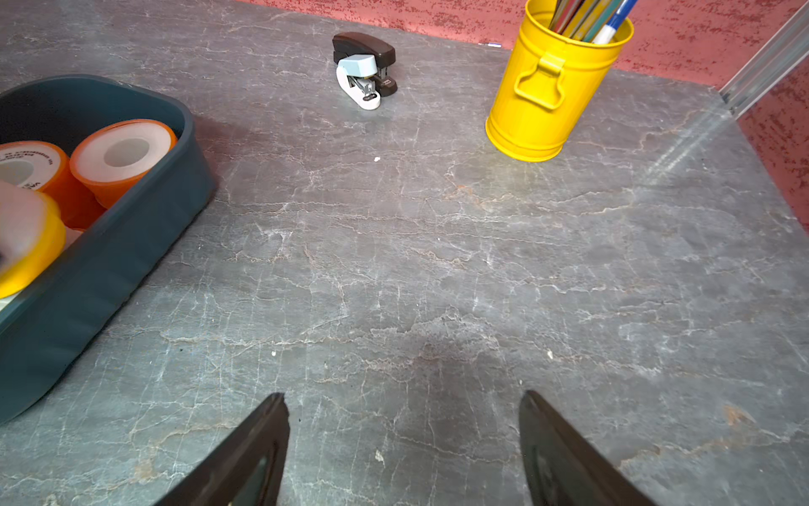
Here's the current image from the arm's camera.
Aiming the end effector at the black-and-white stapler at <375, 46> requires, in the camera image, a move up.
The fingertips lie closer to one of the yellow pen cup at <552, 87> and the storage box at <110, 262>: the storage box.
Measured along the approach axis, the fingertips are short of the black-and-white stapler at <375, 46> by 0.34 meters.
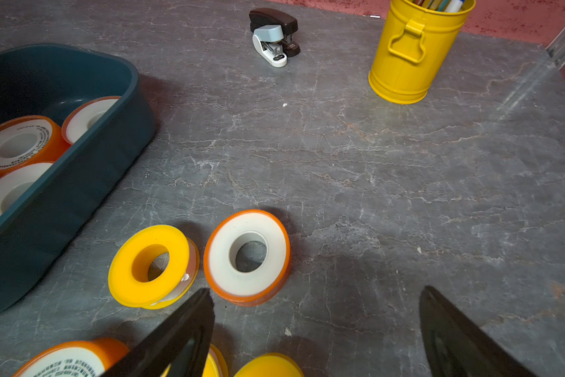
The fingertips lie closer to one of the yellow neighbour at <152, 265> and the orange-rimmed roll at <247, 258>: the orange-rimmed roll.
